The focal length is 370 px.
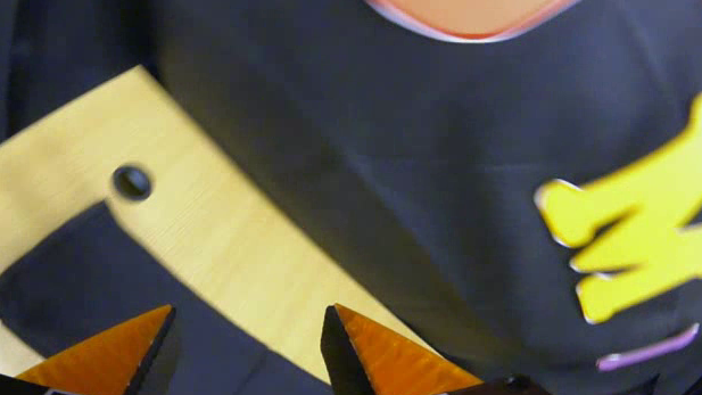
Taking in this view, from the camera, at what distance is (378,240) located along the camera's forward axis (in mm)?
509

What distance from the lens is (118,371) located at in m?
0.08

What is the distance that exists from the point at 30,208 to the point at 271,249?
0.34 m

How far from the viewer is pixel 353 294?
0.62 metres

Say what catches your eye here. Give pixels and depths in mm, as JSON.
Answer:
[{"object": "black cloth wall", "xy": [335, 96], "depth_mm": 363}, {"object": "dark jeans", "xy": [239, 381], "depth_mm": 395}]

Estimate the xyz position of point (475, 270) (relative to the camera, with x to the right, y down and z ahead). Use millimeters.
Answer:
(177, 115, 481)

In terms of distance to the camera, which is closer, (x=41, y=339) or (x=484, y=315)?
(x=41, y=339)

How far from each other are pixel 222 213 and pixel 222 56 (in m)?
0.24

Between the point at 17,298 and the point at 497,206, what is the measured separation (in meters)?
0.52

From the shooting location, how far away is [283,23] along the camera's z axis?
31.5 centimetres

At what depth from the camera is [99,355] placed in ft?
0.28

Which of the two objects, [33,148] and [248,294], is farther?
[248,294]

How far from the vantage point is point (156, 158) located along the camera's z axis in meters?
0.42

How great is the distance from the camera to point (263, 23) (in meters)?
0.32

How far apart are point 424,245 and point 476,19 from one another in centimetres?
31.8

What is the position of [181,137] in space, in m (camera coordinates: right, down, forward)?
(-0.238, -0.096, 0.467)

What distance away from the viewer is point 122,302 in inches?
12.62
